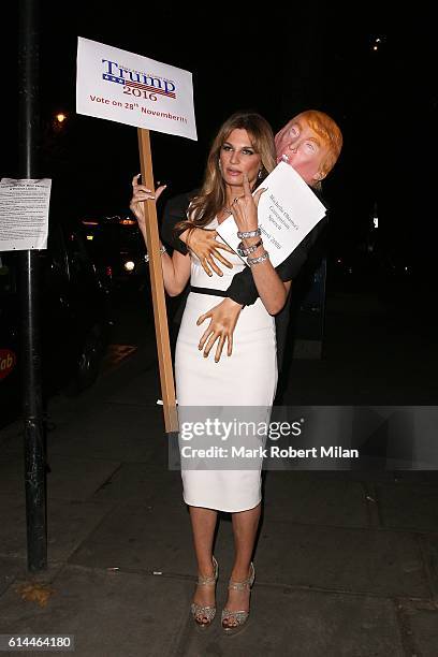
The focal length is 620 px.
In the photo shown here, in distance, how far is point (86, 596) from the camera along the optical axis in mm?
2857

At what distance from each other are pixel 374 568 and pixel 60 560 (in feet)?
5.29

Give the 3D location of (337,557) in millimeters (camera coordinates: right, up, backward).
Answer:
(632, -1222, -3295)

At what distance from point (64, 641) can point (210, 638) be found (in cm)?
60

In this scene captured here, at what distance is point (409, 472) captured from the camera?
455cm

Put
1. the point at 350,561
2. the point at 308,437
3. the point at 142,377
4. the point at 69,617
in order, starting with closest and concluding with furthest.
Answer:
the point at 69,617 → the point at 350,561 → the point at 308,437 → the point at 142,377

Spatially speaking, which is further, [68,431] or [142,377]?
[142,377]

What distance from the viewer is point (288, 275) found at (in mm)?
2420

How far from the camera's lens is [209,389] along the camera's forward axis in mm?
2533

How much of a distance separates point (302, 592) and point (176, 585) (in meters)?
0.60

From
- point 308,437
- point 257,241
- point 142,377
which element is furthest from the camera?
point 142,377

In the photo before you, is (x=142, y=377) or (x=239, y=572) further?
(x=142, y=377)

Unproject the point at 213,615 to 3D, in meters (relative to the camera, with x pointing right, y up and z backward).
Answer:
(-0.03, -1.25, -2.68)

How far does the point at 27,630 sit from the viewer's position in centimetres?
259

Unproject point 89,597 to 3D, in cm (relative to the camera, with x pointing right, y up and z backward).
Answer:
(-60, -124, -285)

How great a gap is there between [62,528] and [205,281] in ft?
6.11

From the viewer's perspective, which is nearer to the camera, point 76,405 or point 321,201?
point 321,201

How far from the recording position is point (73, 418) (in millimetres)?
5785

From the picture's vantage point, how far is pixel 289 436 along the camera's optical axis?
5297mm

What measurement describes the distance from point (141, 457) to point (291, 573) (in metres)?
1.89

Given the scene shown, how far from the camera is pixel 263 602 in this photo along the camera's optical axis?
9.36 ft

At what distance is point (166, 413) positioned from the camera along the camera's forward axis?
2.67 m

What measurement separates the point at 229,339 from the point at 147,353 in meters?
6.53
